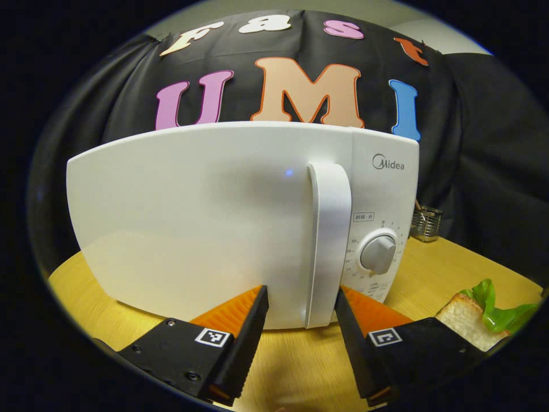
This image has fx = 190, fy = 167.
Between pixel 321,186 and the white microwave oven at pixel 209,224, which is further from where the shot was taken?
Options: the white microwave oven at pixel 209,224 | pixel 321,186
the white microwave oven at pixel 209,224
Between pixel 431,188 and pixel 163,277, which is further from where the shot was taken?
Options: pixel 163,277 | pixel 431,188
pixel 431,188
Between pixel 308,91 and the grey dial at pixel 378,253, which is further from where the shot was taken?
Options: pixel 308,91 | the grey dial at pixel 378,253
pixel 308,91
